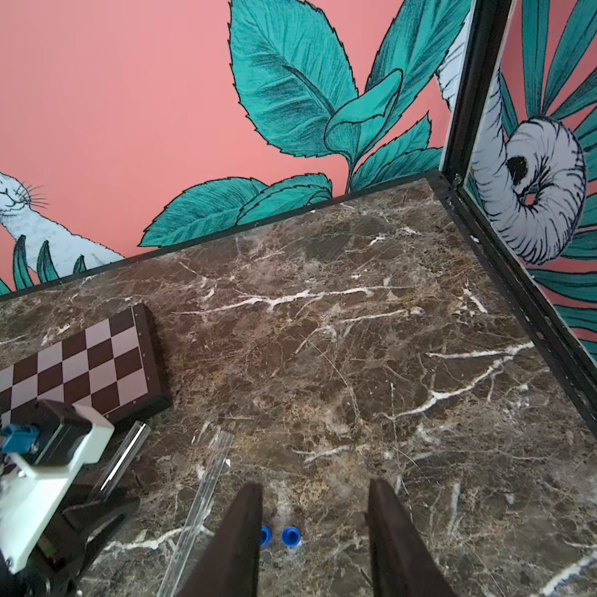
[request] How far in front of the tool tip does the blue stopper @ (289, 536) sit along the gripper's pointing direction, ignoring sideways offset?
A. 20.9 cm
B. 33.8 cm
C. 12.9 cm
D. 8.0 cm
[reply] C
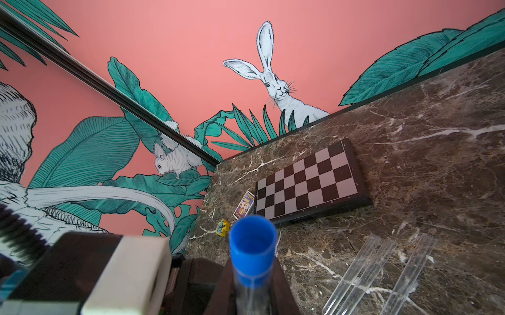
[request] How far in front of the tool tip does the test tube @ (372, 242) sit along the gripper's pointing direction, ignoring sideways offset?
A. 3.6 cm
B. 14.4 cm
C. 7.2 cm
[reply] B
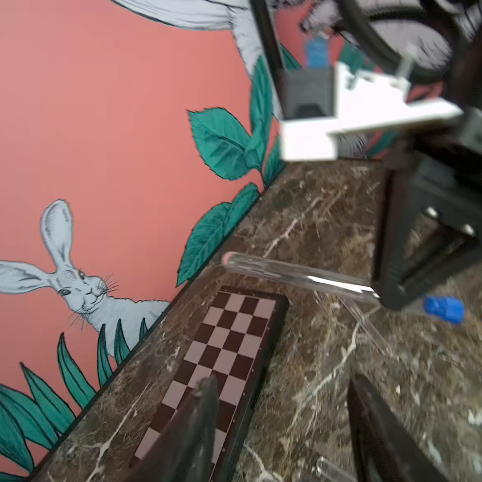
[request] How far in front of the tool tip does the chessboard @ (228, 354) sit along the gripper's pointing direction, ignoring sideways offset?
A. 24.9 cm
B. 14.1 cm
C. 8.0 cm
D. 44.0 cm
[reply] A
